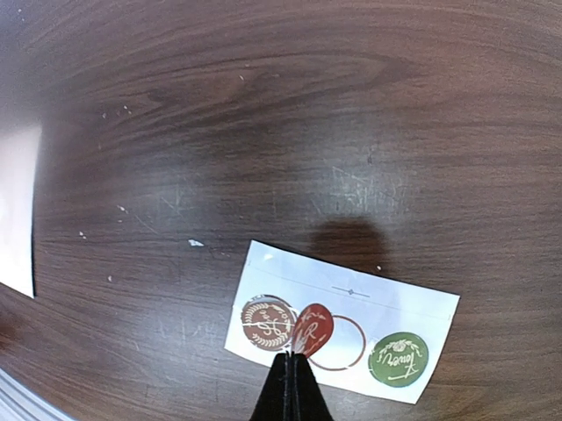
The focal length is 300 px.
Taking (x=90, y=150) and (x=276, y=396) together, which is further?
(x=90, y=150)

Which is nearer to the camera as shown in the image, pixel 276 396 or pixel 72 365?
pixel 276 396

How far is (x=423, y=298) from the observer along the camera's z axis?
137 millimetres

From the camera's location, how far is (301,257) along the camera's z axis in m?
0.152

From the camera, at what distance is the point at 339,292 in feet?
0.479

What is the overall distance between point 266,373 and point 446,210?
0.133 metres

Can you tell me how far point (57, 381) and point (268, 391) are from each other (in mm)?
275

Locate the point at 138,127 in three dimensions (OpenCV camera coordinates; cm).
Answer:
(-9.9, -5.5, 18.0)

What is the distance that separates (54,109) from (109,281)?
6.69 inches

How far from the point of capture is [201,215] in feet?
0.542

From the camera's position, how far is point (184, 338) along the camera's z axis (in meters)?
0.164

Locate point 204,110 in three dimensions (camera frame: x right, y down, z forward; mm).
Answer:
(-49, -59, 169)

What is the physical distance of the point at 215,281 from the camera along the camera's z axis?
0.161 meters

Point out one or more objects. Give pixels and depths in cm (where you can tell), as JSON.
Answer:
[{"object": "red round sticker", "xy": [313, 329]}, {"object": "brown sticker", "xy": [268, 322], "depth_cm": 15.3}, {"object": "strip", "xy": [351, 289], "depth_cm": 14.5}, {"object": "green sticker", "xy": [398, 359], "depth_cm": 13.7}]

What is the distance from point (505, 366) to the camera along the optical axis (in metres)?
0.123

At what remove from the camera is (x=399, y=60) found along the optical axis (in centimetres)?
14.7

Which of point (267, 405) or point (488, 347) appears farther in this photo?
point (488, 347)

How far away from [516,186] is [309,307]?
132mm
